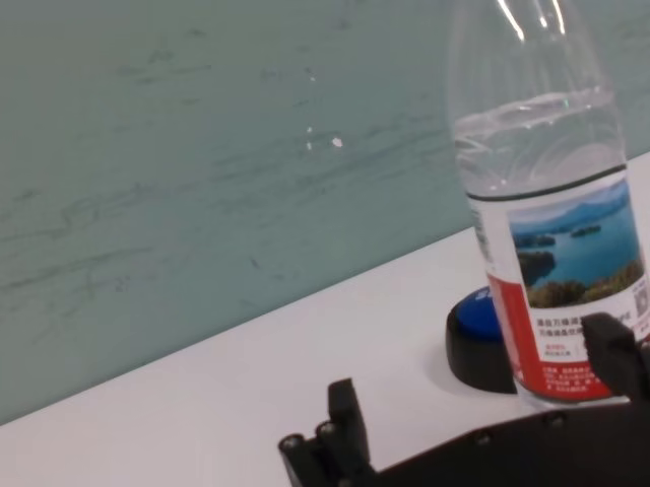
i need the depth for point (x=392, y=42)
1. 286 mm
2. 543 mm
2. 543 mm
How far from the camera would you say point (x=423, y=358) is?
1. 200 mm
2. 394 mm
2. 394 mm
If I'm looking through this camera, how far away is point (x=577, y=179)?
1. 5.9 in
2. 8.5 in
2. 8.5 in
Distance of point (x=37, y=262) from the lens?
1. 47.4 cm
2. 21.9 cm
1. 47.4 cm
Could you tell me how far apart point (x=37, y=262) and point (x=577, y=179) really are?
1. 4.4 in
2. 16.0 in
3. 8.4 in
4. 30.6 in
2. 16.0 in
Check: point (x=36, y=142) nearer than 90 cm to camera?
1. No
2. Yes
2. Yes
